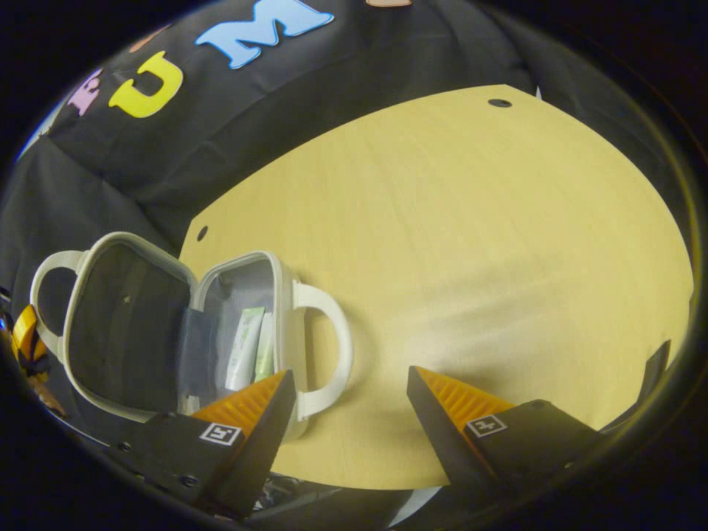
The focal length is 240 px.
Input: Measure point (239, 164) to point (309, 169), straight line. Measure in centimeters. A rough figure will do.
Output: approx. 51 cm
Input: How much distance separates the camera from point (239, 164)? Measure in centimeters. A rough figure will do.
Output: approx. 77 cm
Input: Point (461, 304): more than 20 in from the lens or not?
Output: no
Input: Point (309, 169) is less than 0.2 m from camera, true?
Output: no
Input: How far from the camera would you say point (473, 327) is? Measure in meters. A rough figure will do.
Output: approx. 0.21 m
